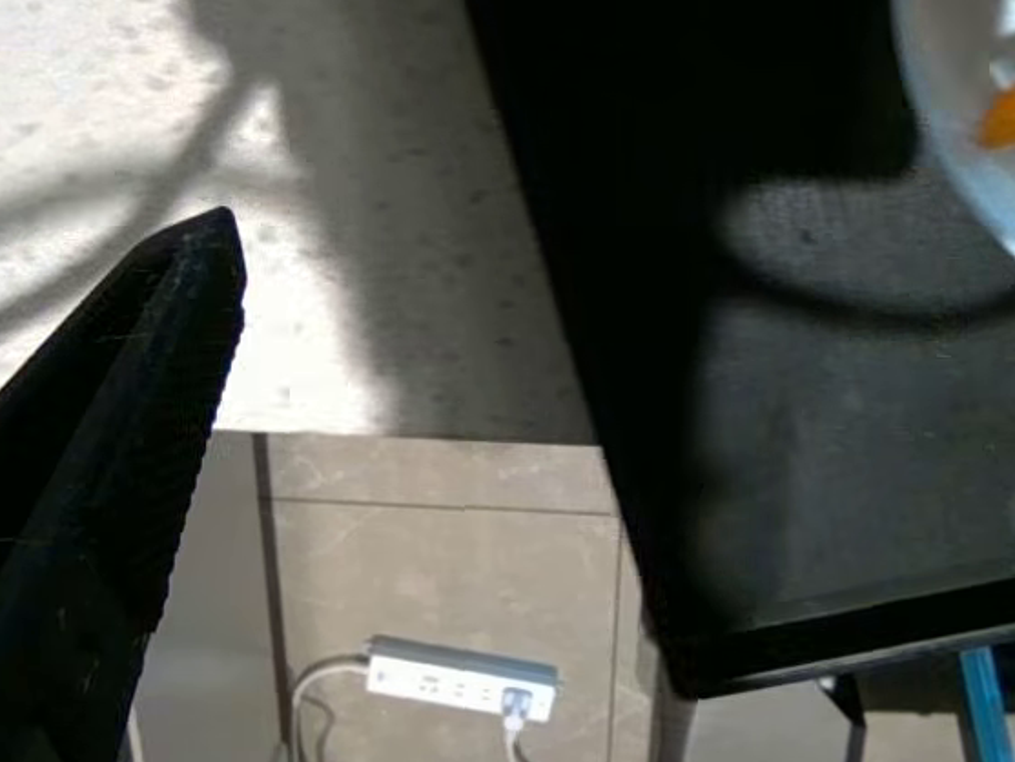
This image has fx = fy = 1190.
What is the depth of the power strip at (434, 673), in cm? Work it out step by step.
Real size ≈ 21.2 cm
Endpoints: (369, 661), (555, 697)
Size in the image = √((555 − 369)² + (697 − 661)²) = 189 px
Distance = focal length × real size ÷ size in the image = 1190 × 21.2 ÷ 189 = 133.5 cm
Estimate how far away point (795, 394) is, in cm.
25.0
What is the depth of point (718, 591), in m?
0.27
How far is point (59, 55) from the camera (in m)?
0.23
